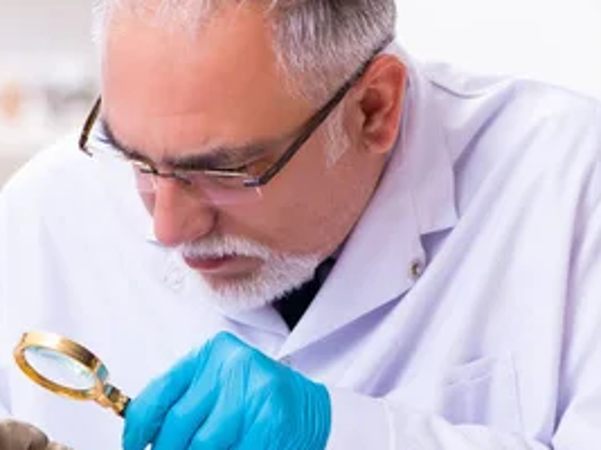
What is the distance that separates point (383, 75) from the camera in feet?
4.91

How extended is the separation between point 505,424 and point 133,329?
0.35 meters

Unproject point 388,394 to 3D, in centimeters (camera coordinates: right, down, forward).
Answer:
(8, 15, 152)

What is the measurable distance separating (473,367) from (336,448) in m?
0.23

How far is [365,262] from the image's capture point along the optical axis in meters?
1.51

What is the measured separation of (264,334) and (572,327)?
27cm

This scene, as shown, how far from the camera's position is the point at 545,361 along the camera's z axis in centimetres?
149

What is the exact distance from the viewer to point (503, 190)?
1555 mm

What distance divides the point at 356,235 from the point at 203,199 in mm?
174

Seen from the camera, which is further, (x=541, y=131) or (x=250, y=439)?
(x=541, y=131)

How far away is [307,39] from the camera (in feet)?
4.59

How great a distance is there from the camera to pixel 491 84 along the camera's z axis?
1.66 metres

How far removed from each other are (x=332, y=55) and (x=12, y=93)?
2000 mm

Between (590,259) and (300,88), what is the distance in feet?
1.03

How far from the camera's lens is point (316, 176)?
4.80 ft

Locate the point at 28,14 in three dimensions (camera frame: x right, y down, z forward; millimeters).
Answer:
(-564, -436, 3521)

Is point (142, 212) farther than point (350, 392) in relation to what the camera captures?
Yes

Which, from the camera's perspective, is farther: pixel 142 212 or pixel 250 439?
pixel 142 212

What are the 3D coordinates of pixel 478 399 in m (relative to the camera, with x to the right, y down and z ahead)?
(0.16, 0.16, 1.51)

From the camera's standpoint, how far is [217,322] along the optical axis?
1.55 m

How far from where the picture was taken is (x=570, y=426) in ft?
4.78
